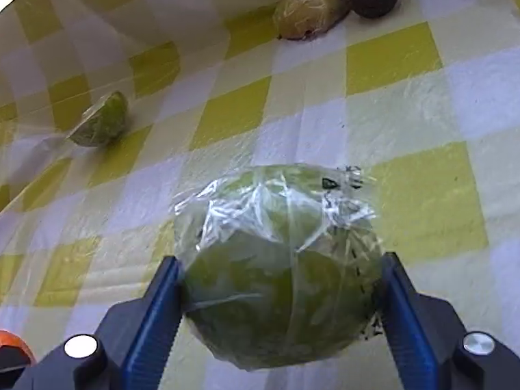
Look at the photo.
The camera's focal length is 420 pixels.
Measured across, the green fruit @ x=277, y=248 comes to 2.0 inches.
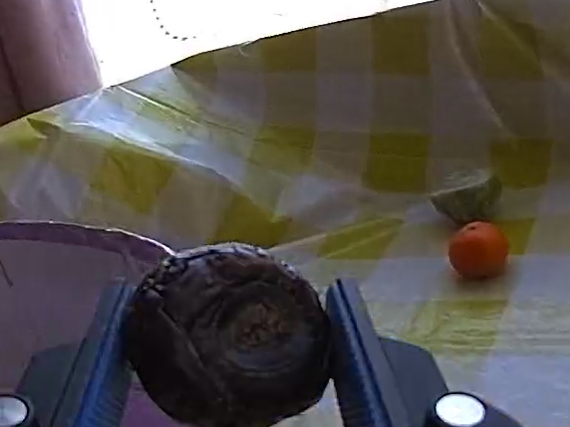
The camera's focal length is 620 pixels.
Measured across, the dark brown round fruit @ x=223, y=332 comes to 1.5 inches.
